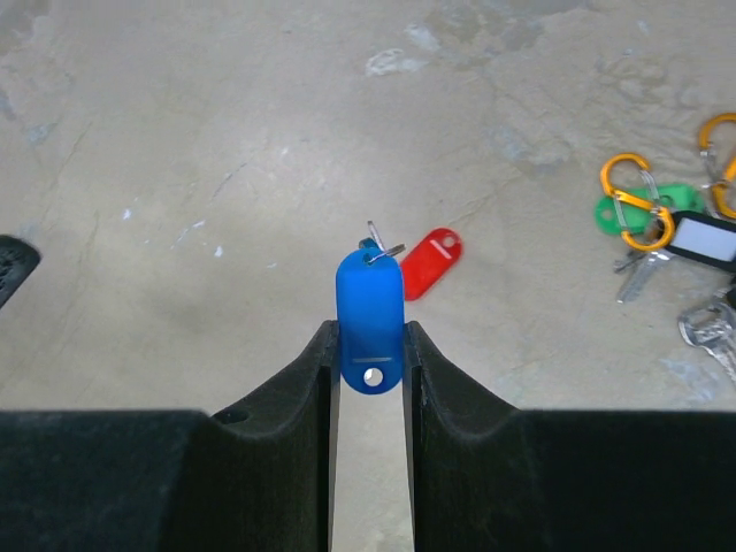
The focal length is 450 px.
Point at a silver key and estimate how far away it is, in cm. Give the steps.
Position in the image: (658, 258)
Edge pixels: (617, 301), (664, 250)
Size in pixels = sqrt((664 - 617)^2 + (301 - 250)^2) = 69 px
True size: about 3.4 cm
Depth = focal length * true size / size in pixels = 450 * 3.4 / 69 = 22.2 cm
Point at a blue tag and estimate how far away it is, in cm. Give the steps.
Position in the image: (369, 288)
Edge pixels: (368, 247), (373, 393)
Size in pixels = sqrt((373 - 368)^2 + (393 - 247)^2) = 146 px
True size: about 4.8 cm
Depth = focal length * true size / size in pixels = 450 * 4.8 / 146 = 14.8 cm
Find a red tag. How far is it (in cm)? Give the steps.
Position in the image: (438, 252)
Edge pixels: (414, 249), (441, 276)
Size in pixels = sqrt((441 - 414)^2 + (276 - 249)^2) = 38 px
True size: about 2.1 cm
Depth = focal length * true size / size in pixels = 450 * 2.1 / 38 = 24.9 cm
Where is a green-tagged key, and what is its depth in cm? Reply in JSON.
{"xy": [679, 196], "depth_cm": 22.1}
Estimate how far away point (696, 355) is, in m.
0.233
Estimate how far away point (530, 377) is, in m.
0.253
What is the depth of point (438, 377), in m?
0.095
